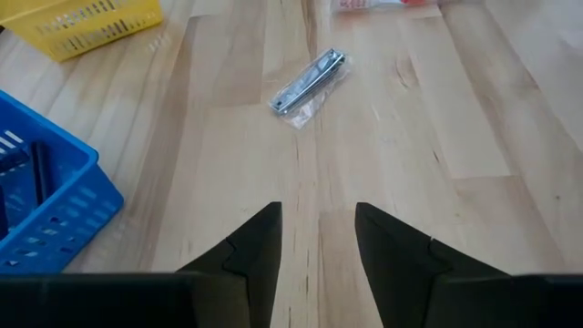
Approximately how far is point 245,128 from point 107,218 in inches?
4.74

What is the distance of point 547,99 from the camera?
0.760 ft

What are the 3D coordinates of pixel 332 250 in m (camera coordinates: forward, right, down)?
(0.186, 0.024, 0.052)

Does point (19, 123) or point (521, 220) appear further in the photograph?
point (19, 123)

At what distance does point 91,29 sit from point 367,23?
29.2cm

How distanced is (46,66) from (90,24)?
0.243ft

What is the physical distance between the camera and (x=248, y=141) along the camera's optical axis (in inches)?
9.37

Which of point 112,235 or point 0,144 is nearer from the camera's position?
point 112,235

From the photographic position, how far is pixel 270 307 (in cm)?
8.5

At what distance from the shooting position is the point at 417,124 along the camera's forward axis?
9.08 inches

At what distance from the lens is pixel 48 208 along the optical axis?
0.515 ft

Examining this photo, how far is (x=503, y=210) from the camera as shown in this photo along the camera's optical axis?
0.617 ft

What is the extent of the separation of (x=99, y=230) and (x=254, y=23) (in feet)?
0.835

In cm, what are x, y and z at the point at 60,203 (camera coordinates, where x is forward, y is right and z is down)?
(16.2, -13.0, 2.0)

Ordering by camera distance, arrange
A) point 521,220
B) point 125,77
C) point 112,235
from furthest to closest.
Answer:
point 125,77 → point 112,235 → point 521,220

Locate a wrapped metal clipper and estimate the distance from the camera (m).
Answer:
(310, 83), 0.253 m

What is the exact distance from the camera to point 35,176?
8.90 inches

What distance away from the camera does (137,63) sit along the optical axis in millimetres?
309
